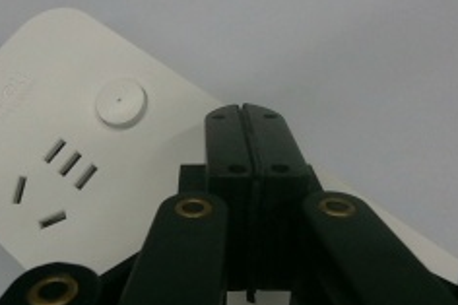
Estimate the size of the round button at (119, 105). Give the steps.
Actual span ~ 1.5 cm
Endpoints: (110, 125), (132, 80)
Apparent span = sqrt((132 - 110)**2 + (125 - 80)**2) = 50 px
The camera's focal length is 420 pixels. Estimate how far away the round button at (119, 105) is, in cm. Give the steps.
Distance from the camera = focal length * actual span / apparent span = 420 * 1.5 / 50 = 12.6 cm
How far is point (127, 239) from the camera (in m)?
0.108
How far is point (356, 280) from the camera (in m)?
0.059
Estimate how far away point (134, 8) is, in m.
0.169
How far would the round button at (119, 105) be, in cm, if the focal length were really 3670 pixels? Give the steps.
Distance from the camera = focal length * actual span / apparent span = 3670 * 1.5 / 50 = 110.1 cm
